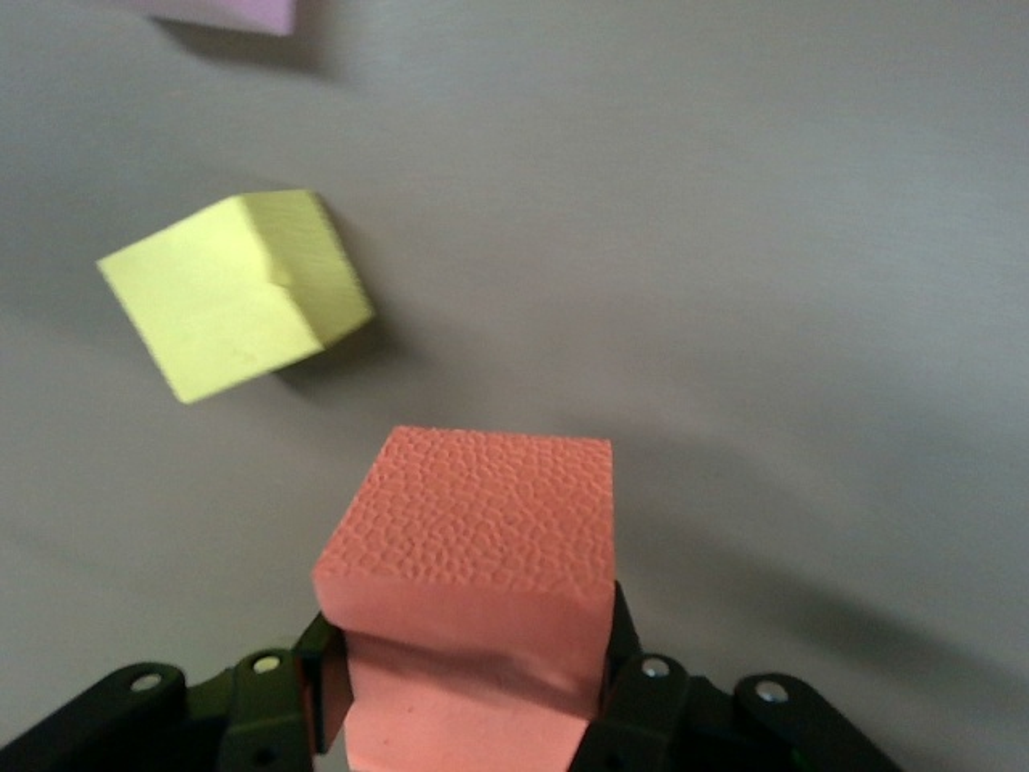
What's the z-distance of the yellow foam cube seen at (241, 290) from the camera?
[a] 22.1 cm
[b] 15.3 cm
[a]
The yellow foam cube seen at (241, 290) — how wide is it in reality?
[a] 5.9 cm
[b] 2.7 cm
[a]
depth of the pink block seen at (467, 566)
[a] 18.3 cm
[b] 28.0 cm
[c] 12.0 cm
[c]
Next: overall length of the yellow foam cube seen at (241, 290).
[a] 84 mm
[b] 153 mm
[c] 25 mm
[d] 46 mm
[a]
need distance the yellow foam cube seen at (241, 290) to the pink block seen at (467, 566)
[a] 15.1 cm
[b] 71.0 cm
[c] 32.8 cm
[a]
